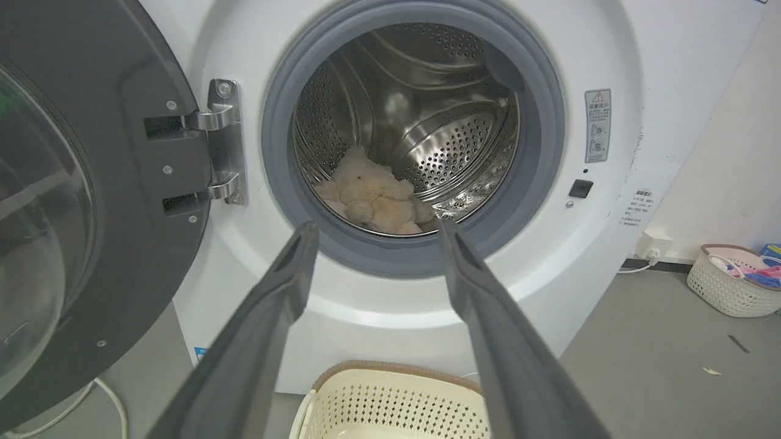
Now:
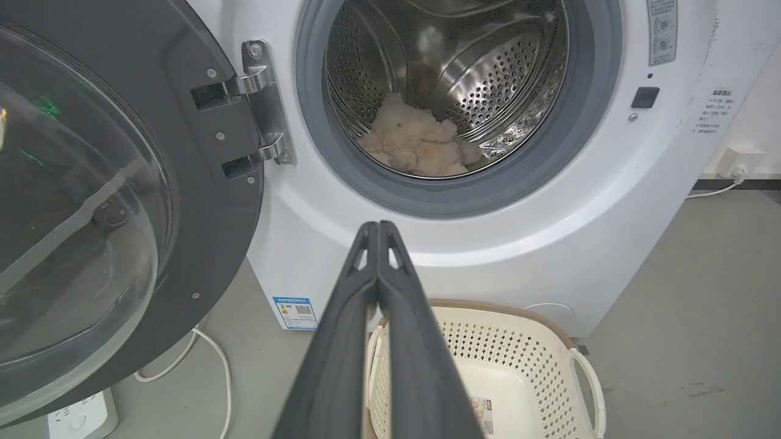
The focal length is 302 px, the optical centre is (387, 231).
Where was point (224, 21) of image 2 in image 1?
[196, 56]
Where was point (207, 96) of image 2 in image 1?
[161, 126]
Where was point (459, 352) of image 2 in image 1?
[394, 421]
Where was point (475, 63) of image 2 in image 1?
[435, 131]
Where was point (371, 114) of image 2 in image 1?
[333, 162]
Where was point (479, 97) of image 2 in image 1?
[436, 162]
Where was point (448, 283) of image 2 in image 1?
[390, 346]
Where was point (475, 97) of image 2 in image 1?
[432, 161]
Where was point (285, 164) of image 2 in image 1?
[235, 204]
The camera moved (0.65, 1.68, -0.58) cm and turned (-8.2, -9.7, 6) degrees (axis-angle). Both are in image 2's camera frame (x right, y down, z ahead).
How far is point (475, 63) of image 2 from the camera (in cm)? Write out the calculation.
Same point in image 1: (435, 131)
Lens distortion: small
With the camera's turn undone = (435, 131) rotated by (8.2, 9.7, -6) degrees = (480, 67)
Disparity in x = 480 - 475 = 5 px, too small to triangulate
Estimated depth ≈ 66.6 cm
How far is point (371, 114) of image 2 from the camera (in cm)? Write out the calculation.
Same point in image 1: (333, 162)
Lens distortion: small
With the camera's turn undone = (333, 162) rotated by (8.2, 9.7, -6) degrees = (374, 120)
Disparity in y = 120 - 114 = 6 px, too small to triangulate
Estimated depth ≈ 61.9 cm
